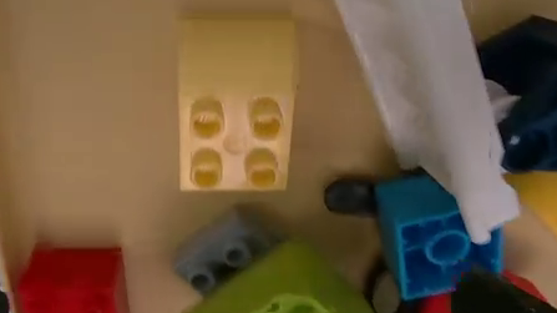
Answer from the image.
forward distance from the fingertips along the gripper's pointing direction to the small yellow block at pixel [238, 62] = 57 mm.
lateral correction for the small yellow block at pixel [238, 62] = Right: 4 mm.
